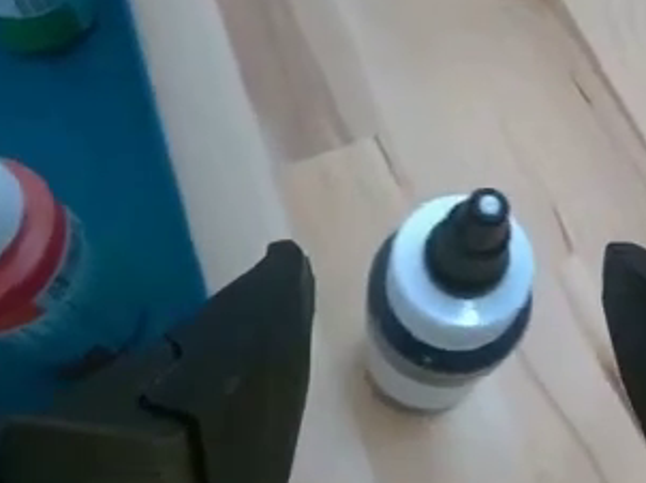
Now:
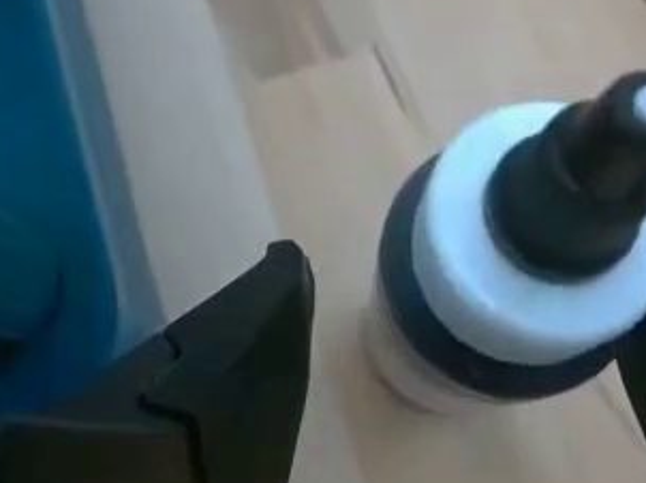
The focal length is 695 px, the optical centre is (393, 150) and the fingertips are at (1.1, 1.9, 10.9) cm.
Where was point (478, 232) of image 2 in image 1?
[420, 272]
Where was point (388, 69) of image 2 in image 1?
[386, 153]
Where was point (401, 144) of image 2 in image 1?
[395, 209]
